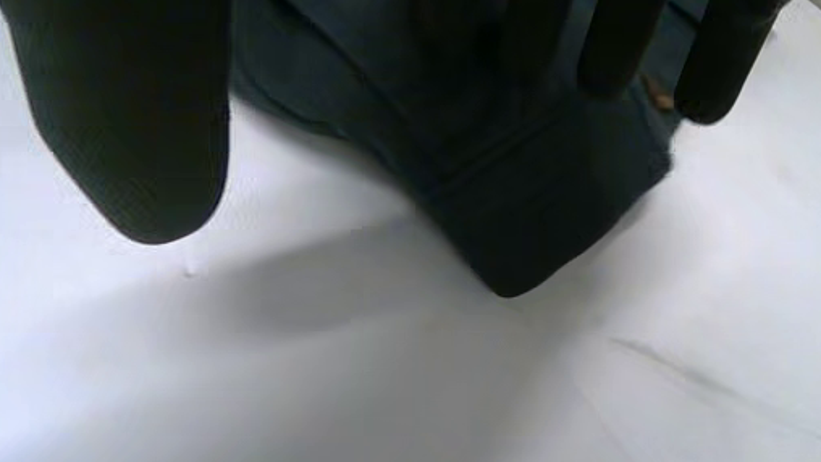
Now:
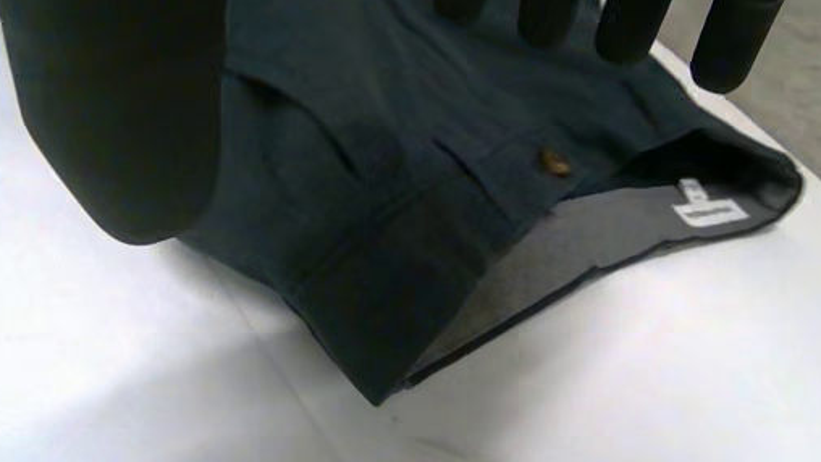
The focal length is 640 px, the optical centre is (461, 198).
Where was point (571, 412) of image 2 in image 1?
[761, 331]
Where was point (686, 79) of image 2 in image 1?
out of view
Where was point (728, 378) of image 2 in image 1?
out of view
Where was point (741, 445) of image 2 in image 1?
out of view
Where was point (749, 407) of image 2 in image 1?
out of view
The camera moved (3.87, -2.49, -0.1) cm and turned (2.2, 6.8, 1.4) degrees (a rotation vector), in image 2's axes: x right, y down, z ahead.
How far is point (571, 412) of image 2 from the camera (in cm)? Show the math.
Same point in image 1: (761, 331)
Lens distortion: small
Corrected for the turn = (761, 331) rotated by (-2.2, -6.8, -1.4) degrees = (678, 344)
Parallax in x = 678 - 571 = 107 px
Pixels from centre = 678 - 461 = 217 px
Depth = (focal length · move right - pixels from centre · move ahead) / parallax = (640 · 3.87 - 217 · (-0.1)) / 107 = (2476.8 - (-21.7)) / 107 = 2498.5 / 107 = 23.4 cm
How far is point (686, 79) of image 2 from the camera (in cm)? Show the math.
Same point in image 1: out of view, so can't triangulate
Depth by eye ≈ 59.3 cm
